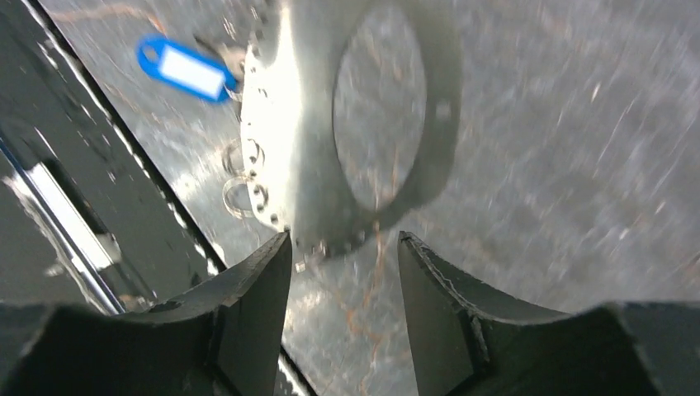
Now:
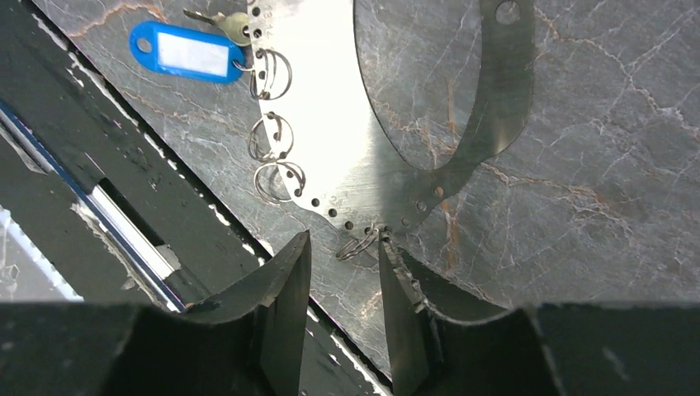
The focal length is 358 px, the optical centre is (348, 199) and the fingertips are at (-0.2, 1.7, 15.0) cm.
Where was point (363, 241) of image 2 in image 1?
[308, 257]
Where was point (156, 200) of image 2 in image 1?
[111, 190]
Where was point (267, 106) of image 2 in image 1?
[247, 131]
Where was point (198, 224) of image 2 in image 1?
[152, 221]
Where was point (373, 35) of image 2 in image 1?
[347, 98]
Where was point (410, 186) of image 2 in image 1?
[355, 219]
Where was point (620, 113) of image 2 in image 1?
[502, 194]
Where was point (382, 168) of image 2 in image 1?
[336, 201]
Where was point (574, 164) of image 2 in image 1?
[471, 223]
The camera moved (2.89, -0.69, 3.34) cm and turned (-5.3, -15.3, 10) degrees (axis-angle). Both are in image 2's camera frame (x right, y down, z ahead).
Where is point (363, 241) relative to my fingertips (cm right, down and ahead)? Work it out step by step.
Match in image 1: (308, 257)
Lens distortion: small
With the camera's turn undone = (308, 257) rotated by (5.3, 15.3, -10) degrees = (412, 221)
Parallax in x = 412 - 363 = 49 px
Pixels from centre = 412 - 348 = 64 px
Depth = (focal length × move right - pixels from centre × move ahead) / parallax = (358 × 2.89 - 64 × 3.34) / 49 = (1034.62 - 213.76) / 49 = 820.86 / 49 = 16.8 cm
Right of the camera = (x - centre x) × depth / focal length = (363 - 348) × 16.8 / 358 = 0.7 cm
Down from the camera = (y - centre y) × depth / focal length = (241 - 199) × 16.8 / 358 = 2.0 cm
Offset = (right, down, depth) - fingertips = (0.7, 2.0, 16.8) - (-0.2, 1.7, 15.0) = (0.9, 0.3, 1.8) cm
Is that point where the fingertips would close? maybe
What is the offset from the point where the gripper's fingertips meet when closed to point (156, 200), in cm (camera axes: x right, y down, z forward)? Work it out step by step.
Match in image 1: (111, 190)
Lens distortion: small
With the camera's turn undone = (111, 190) rotated by (5.3, 15.3, -10) degrees = (229, 189)
Parallax in x = 229 - 156 = 73 px
Pixels from centre = 229 - 348 = -119 px
Depth = (focal length × move right - pixels from centre × move ahead) / parallax = (358 × 2.89 - (-119) × 3.34) / 73 = (1034.62 - (-397.46)) / 73 = 1432.08 / 73 = 19.6 cm
Right of the camera = (x - centre x) × depth / focal length = (156 - 348) × 19.6 / 358 = -10.5 cm
Down from the camera = (y - centre y) × depth / focal length = (200 - 199) × 19.6 / 358 = 0.1 cm
Offset = (right, down, depth) - fingertips = (-10.5, 0.1, 19.6) - (-0.2, 1.7, 15.0) = (-10.3, -1.6, 4.6) cm
Is that point where the fingertips would close? no
